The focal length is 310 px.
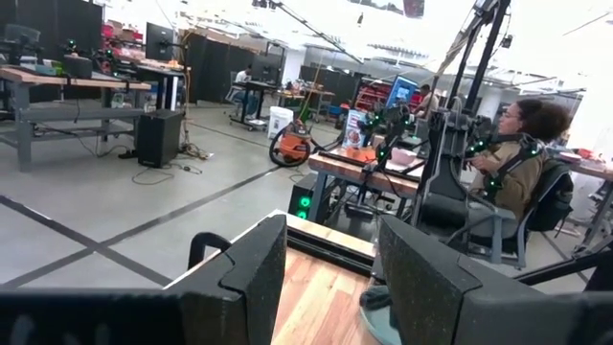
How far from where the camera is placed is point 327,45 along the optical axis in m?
5.370

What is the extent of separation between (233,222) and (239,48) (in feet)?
13.468

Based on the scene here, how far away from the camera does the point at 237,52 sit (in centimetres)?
572.8

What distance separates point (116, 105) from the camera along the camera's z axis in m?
3.525

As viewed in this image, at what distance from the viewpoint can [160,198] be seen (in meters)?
2.841

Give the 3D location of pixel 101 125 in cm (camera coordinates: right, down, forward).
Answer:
(-247.9, -59.8, 366.9)

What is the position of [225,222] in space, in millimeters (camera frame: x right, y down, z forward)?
(-717, 413, 2683)

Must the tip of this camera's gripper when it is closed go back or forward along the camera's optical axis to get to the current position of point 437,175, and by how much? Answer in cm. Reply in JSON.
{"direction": "forward", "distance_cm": 38.8}

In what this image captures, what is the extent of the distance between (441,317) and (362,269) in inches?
28.86

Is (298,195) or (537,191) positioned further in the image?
(298,195)

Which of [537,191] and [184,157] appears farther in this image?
[184,157]

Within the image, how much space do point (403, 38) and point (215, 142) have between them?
353.4cm

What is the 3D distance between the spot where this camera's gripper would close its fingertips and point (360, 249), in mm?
771

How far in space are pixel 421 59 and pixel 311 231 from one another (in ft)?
16.511

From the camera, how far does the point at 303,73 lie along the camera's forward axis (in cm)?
555.1

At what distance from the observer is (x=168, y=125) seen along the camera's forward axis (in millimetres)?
3524

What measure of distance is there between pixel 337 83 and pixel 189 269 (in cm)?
519.8

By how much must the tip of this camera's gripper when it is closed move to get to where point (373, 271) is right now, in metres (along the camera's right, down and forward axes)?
(0.147, 0.215, 0.642)

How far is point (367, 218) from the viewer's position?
2741mm

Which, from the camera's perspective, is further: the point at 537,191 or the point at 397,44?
the point at 397,44

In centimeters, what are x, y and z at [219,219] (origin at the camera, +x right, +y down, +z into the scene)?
(-77.2, 39.1, 269.9)

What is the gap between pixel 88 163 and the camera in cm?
324.9

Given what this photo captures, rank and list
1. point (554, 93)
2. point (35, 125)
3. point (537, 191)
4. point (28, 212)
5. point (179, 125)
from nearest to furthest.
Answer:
point (537, 191)
point (28, 212)
point (35, 125)
point (179, 125)
point (554, 93)

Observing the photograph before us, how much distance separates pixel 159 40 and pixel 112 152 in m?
1.560

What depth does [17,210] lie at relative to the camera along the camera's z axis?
2199 millimetres

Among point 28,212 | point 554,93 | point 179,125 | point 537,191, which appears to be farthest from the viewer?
point 554,93

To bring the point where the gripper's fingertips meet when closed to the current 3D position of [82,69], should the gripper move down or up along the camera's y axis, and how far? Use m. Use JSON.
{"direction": "up", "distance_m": 1.017}
